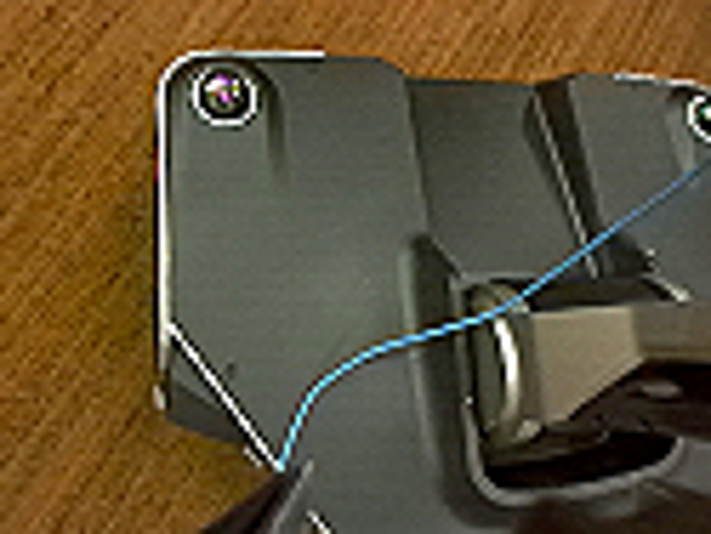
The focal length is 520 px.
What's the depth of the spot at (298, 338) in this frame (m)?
0.410 m
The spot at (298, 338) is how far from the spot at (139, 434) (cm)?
37.3 cm
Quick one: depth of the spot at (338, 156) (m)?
0.462 m
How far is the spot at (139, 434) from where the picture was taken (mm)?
663 mm
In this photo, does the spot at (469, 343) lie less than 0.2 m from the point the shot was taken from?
nope
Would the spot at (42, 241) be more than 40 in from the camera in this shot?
nope
